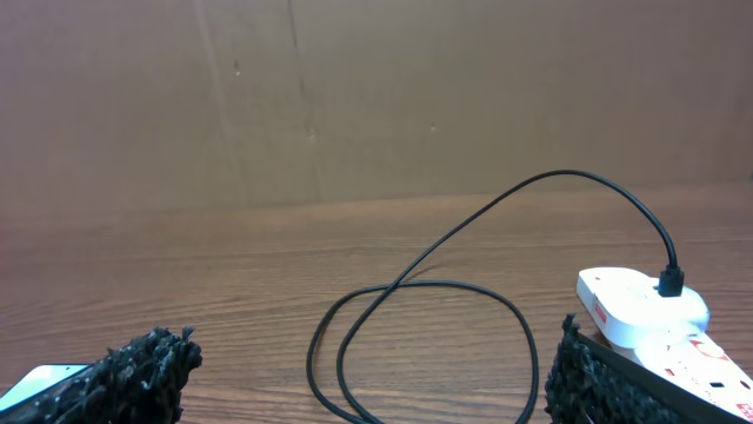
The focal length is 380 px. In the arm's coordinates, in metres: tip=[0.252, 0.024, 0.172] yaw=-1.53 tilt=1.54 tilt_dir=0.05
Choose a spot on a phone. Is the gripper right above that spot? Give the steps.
Phone: pixel (32, 383)
Where the gripper would land: below the image
Error right in the image ≈ -0.326 m
Error up in the image ≈ 0.163 m
Image right, in the arm's axes = (cos(yaw), sin(yaw)) = (cos(-1.53), sin(-1.53)) = (0.041, -0.999)
Image up, in the arm's axes = (-sin(yaw), cos(yaw)) = (0.999, 0.041)
Move = error right · image right + error up · image up = -0.326 · (0.041, -0.999) + 0.163 · (0.999, 0.041) = (0.149, 0.332) m
New position = tip + move = (0.252, 0.024) + (0.149, 0.332) = (0.401, 0.356) m
Length of the move = √(0.149² + 0.332²) = 0.364 m
Lined up (within 0.02 m)? 0.364 ≥ 0.02, so no
